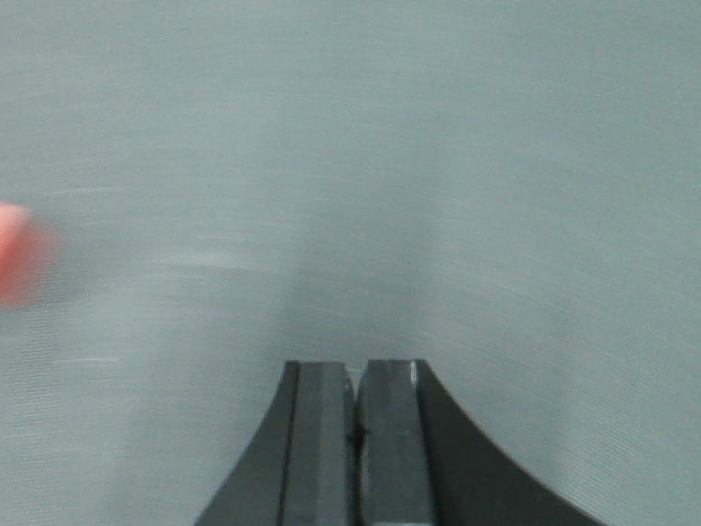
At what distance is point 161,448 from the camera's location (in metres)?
0.218

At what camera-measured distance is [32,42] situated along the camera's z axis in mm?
296

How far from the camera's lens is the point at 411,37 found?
0.298m

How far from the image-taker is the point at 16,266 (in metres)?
0.248

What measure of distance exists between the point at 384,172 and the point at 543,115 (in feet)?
0.284

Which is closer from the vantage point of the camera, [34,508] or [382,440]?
[382,440]

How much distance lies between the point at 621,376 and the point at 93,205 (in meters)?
0.241

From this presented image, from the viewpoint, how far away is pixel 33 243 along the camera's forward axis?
0.827 ft

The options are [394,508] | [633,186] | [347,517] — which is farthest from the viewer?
[633,186]

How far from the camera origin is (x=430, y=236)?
0.830ft

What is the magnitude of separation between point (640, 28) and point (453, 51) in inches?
4.03

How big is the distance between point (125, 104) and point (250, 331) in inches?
5.42

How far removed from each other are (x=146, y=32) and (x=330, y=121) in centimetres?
11.5

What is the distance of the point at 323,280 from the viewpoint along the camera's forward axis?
0.245 m

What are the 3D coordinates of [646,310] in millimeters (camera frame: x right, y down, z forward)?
(125, 20, 239)

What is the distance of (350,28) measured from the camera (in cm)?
30.1

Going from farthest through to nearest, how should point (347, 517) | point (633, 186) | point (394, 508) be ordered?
point (633, 186)
point (394, 508)
point (347, 517)

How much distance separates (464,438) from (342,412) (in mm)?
20

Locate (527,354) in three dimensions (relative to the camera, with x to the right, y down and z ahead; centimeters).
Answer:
(7.3, 3.8, 23.2)

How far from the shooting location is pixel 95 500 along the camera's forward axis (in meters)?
0.212

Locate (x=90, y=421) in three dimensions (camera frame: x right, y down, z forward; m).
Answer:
(-0.102, 0.062, 0.222)

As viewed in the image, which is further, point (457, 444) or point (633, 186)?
point (633, 186)

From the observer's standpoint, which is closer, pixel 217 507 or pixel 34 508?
pixel 217 507
